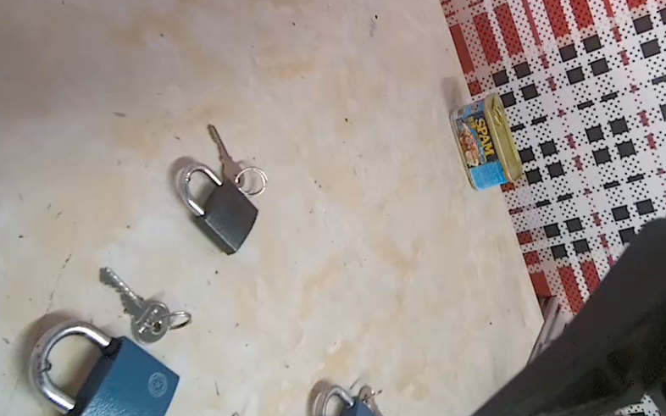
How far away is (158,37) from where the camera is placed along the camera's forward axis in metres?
0.358

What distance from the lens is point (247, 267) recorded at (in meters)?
0.375

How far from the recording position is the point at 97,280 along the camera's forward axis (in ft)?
1.007

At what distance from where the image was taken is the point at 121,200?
0.322 m

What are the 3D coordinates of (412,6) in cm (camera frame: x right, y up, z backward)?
(9.3, 21.9, -63.9)

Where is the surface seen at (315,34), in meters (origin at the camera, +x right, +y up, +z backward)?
(-0.011, 0.136, -0.478)

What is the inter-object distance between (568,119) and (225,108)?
516 mm

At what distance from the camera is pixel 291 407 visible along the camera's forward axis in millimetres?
381

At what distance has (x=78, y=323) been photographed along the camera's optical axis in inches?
11.25

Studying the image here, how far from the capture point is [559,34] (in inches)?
27.49

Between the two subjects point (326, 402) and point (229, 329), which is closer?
point (229, 329)

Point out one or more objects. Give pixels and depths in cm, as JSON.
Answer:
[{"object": "Spam can", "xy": [486, 143], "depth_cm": 63.6}]

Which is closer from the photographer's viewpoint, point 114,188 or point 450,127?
point 114,188

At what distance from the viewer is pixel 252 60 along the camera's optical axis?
16.29 inches

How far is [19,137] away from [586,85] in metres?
0.634

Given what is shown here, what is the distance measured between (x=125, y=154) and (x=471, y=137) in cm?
41.4

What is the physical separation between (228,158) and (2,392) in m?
0.156

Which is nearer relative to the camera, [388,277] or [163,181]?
[163,181]
